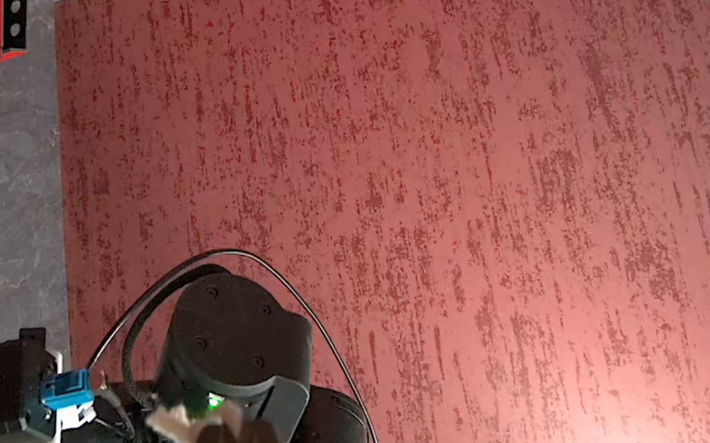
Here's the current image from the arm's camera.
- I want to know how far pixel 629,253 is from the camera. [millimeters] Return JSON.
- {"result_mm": 821}
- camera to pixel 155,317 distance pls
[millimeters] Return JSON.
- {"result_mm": 885}
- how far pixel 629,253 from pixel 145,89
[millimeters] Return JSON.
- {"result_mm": 718}
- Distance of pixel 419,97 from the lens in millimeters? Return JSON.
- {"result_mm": 841}
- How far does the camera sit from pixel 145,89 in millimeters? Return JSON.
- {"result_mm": 882}
